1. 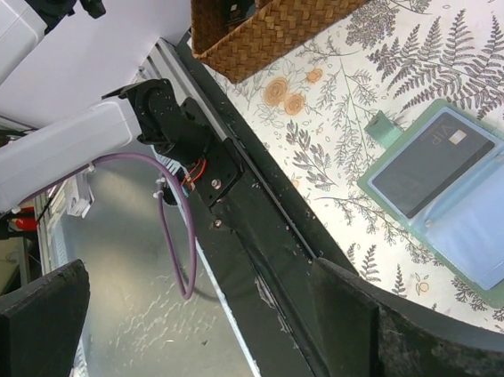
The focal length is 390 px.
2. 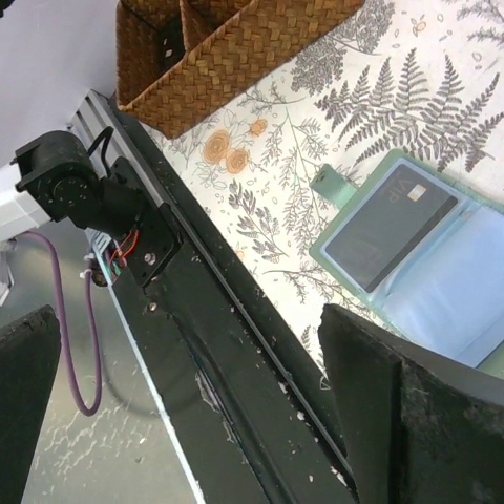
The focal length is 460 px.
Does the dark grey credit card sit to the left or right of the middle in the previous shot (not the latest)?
right
